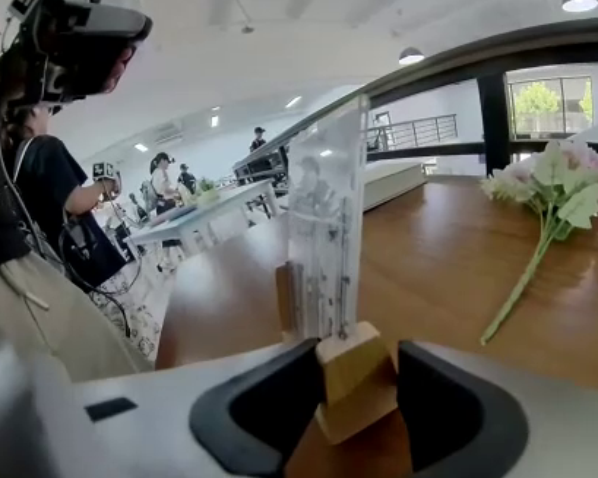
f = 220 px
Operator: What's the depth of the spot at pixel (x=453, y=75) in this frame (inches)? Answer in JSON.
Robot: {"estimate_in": 13.1}
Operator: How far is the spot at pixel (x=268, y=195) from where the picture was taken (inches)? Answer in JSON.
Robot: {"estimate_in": 63.3}
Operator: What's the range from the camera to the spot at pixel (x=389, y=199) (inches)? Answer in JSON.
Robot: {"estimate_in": 15.2}
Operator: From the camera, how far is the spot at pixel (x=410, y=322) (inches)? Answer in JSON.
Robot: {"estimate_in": 5.4}
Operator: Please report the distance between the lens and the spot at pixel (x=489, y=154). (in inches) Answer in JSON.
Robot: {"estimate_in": 13.7}
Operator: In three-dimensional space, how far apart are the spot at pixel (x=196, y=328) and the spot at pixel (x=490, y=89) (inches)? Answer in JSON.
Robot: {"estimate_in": 25.1}
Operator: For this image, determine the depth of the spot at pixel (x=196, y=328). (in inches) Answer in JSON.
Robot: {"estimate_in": 9.6}
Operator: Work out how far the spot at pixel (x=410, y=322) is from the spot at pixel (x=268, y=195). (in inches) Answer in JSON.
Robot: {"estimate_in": 60.9}
